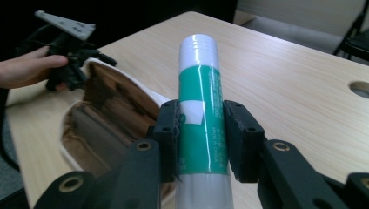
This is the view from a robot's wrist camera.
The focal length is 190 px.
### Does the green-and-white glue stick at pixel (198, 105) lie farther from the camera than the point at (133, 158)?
Yes.

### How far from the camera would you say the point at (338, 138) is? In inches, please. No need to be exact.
11

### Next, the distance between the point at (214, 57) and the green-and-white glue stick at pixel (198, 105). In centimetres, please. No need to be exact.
5

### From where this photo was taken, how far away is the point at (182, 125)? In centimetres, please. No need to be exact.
9

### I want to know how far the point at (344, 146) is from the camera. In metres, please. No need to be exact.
0.27

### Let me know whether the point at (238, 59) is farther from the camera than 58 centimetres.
No.

